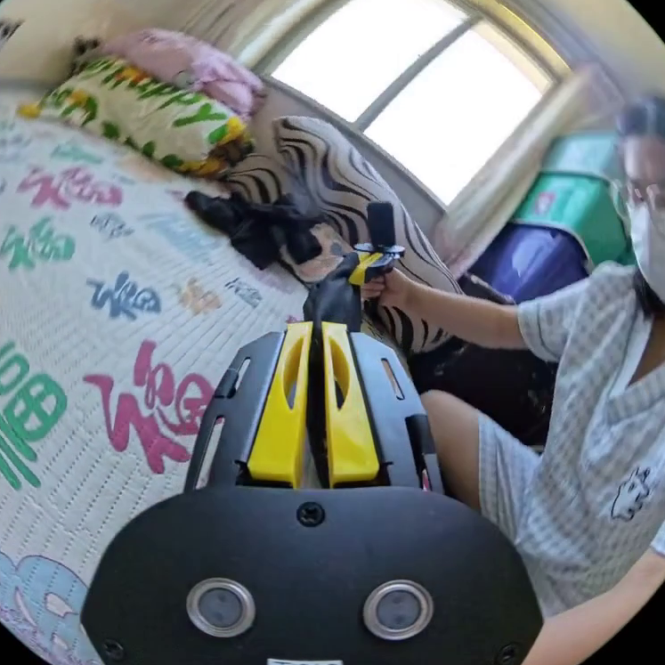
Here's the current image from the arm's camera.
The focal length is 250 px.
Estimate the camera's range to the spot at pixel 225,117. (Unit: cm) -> approx. 69.1 cm
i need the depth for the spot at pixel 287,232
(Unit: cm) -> approx. 66.7 cm
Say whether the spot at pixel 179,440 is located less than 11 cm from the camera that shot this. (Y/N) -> N
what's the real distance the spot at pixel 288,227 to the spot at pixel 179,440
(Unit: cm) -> approx. 60.6 cm
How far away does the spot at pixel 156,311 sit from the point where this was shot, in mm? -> approx. 283 mm
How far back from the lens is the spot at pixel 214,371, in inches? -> approx. 11.5 in
